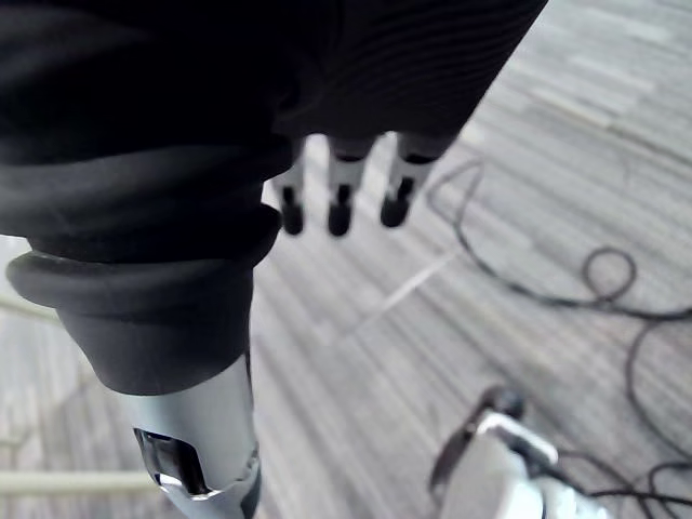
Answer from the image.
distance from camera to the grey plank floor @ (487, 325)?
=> about 510 mm
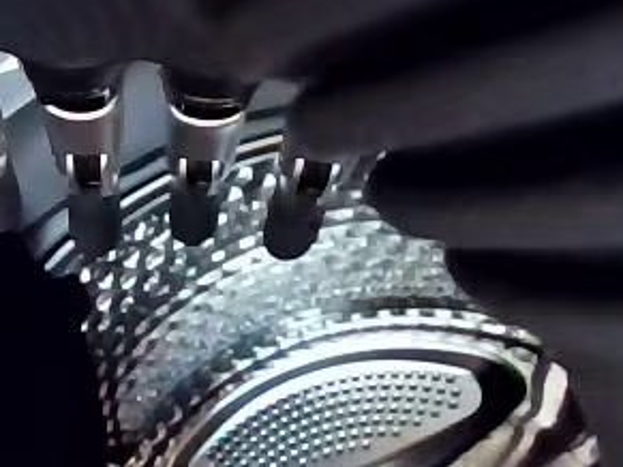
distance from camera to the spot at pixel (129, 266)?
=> about 427 mm
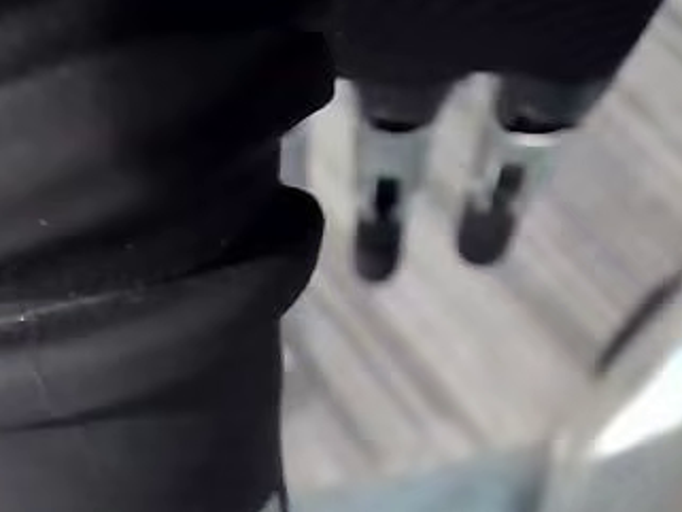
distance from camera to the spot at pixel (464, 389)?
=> about 563 mm
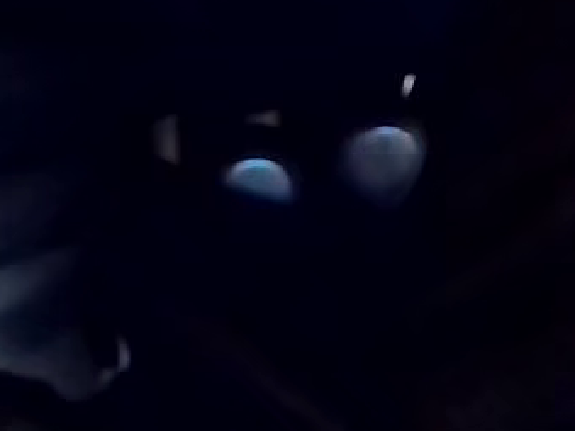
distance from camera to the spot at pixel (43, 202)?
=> about 64 mm
